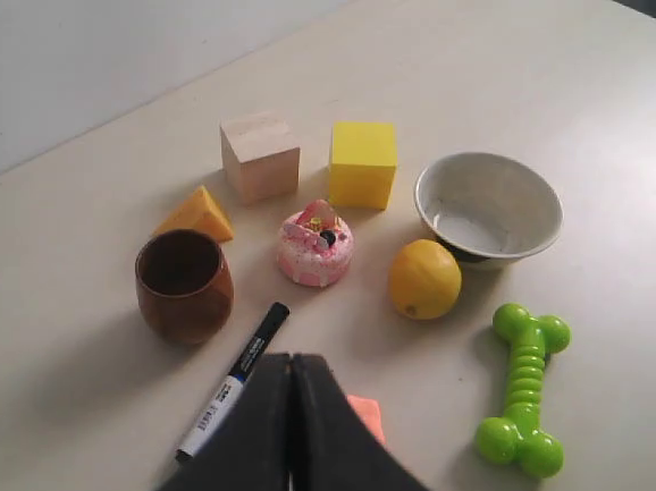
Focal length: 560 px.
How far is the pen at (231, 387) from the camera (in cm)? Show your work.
True size: about 14.4 cm
Edges: (183, 461), (285, 306)
Size in pixels = sqrt((285 - 183)^2 + (461 - 306)^2) = 186 px
Distance from the camera = focal length * true size / size in pixels = 560 * 14.4 / 186 = 43.4 cm
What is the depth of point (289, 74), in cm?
70.3
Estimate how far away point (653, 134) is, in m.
0.640
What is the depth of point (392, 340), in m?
0.468
